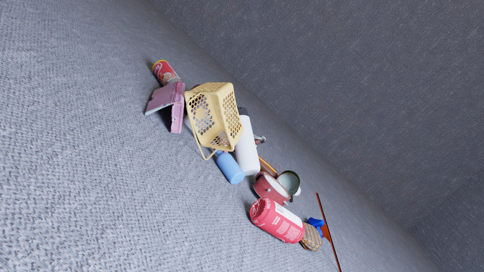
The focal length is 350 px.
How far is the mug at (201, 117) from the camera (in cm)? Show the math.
Endpoints: (201, 94), (201, 135)
Actual size: about 13.2 cm
Size in the image = 135 - 94 = 41 px
Distance = focal length * actual size / size in the image = 350 * 13.2 / 41 = 112.7 cm
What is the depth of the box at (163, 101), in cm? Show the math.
Endpoints: (176, 81), (176, 133)
Actual size: about 15.2 cm
Size in the image = 133 - 81 = 52 px
Distance = focal length * actual size / size in the image = 350 * 15.2 / 52 = 102.3 cm
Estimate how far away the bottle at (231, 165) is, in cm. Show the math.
Endpoints: (217, 150), (239, 182)
Actual size: about 11.2 cm
Size in the image = sqrt((239 - 217)^2 + (182 - 150)^2) = 39 px
Distance = focal length * actual size / size in the image = 350 * 11.2 / 39 = 100.5 cm
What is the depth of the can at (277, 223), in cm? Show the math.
Endpoints: (251, 205), (303, 235)
Actual size: about 15.1 cm
Size in the image = sqrt((303 - 251)^2 + (235 - 205)^2) = 60 px
Distance = focal length * actual size / size in the image = 350 * 15.1 / 60 = 88.1 cm
